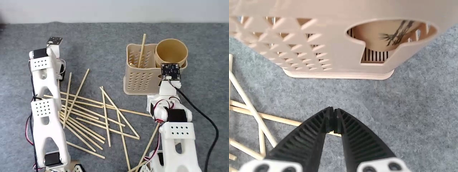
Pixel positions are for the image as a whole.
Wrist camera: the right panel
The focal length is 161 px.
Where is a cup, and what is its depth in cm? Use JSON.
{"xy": [389, 34], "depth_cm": 10.2}
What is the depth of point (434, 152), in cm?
19.2
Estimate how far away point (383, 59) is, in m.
0.148
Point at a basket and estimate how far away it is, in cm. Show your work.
Pixel: (336, 43)
Endpoints: (238, 40), (432, 40)
Span in the image = 432 - 238 = 194 px
Physical span ≈ 12.4 cm
Depth = focal length * physical span / span in the image = 161 * 12.4 / 194 = 10.3 cm
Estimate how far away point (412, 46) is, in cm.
10.7
